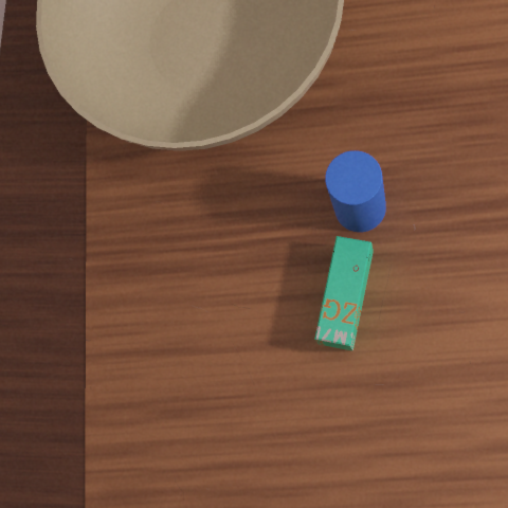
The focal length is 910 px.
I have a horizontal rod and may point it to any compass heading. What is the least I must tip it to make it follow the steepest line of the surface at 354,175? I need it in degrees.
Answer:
around 0 deg
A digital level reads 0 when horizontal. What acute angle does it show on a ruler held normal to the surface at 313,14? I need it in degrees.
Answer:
around 48 deg
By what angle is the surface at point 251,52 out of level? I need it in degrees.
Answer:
around 0 deg
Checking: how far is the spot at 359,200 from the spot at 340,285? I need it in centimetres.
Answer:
around 5.2cm
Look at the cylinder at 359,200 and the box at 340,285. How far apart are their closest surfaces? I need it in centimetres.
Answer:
around 0.9cm
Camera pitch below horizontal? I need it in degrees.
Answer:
around 73 deg
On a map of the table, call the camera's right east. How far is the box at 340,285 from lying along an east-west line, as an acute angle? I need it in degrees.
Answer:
around 77 deg
